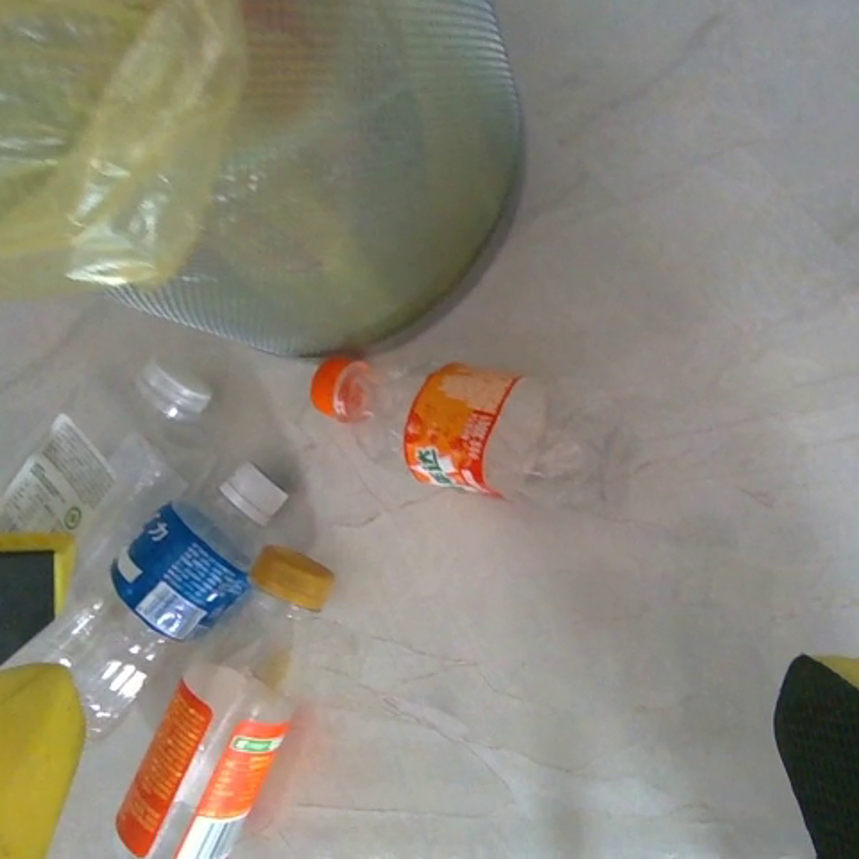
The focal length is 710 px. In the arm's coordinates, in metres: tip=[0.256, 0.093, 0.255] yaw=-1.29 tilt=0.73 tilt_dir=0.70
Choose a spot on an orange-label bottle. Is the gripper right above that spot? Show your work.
Orange-label bottle: pixel (460, 430)
Where the gripper would land: (611, 605)
Gap right in the image ≈ -0.051 m
Gap up in the image ≈ 0.074 m
Image right, in the arm's axes = (cos(yaw), sin(yaw)) = (cos(-1.29), sin(-1.29)) = (0.277, -0.961)
Image up, in the arm's axes = (-sin(yaw), cos(yaw)) = (0.961, 0.277)
Move = gap right · image right + gap up · image up = -0.051 · (0.277, -0.961) + 0.074 · (0.961, 0.277) = (0.057, 0.070) m
Goal = tip + move = (0.256, 0.093) + (0.057, 0.070) = (0.313, 0.163) m
Length of the move = √(0.057² + 0.070²) = 0.090 m
Lined up (within 0.02 m)? 0.090 ≥ 0.02, so no
